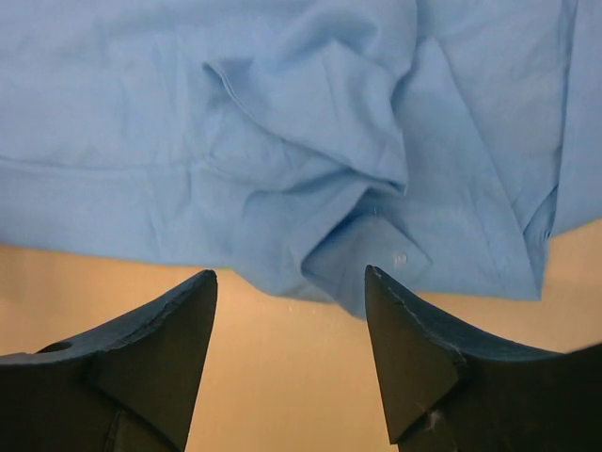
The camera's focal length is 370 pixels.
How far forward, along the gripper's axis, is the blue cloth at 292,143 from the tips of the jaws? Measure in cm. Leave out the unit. 15.2
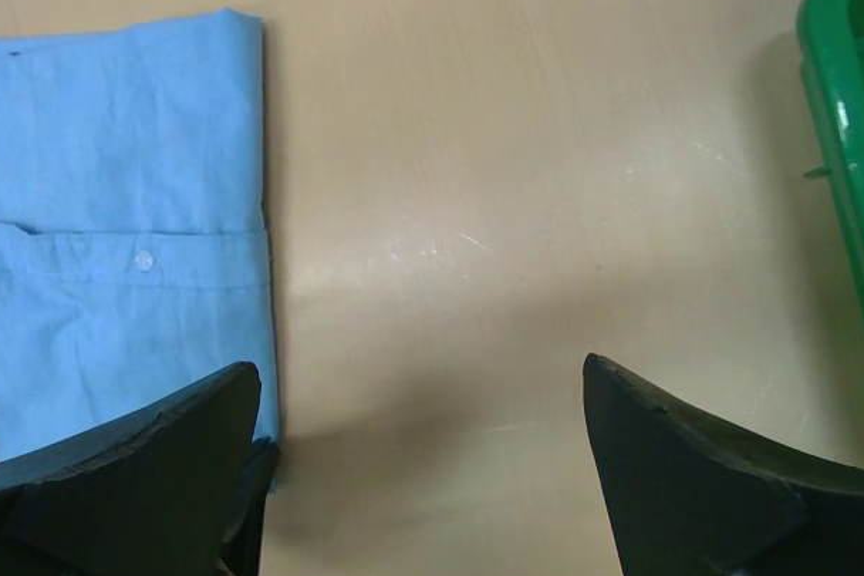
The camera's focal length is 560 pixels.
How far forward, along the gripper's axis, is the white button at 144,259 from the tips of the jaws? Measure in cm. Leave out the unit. 13.8
